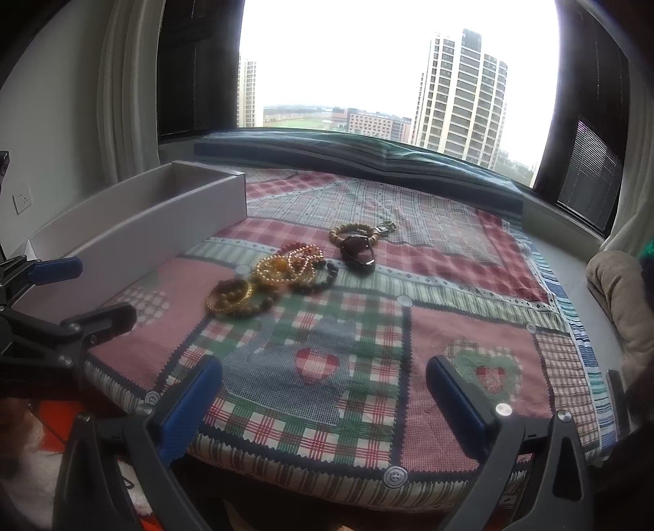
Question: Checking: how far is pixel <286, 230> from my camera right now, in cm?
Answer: 47.6 cm

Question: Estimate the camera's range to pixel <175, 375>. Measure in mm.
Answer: 221 mm

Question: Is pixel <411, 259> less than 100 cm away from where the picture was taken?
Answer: Yes

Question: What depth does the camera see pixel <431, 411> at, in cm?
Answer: 22.1 cm

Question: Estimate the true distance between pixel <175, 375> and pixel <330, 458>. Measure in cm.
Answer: 17.7 cm

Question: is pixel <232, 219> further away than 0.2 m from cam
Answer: Yes

